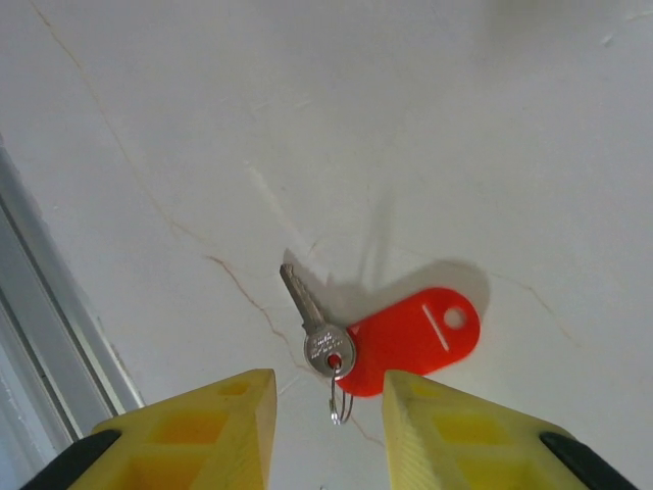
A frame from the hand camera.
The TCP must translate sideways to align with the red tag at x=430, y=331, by 3 cm to the right.
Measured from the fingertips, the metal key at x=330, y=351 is 3 cm away.
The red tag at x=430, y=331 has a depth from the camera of 12 cm.
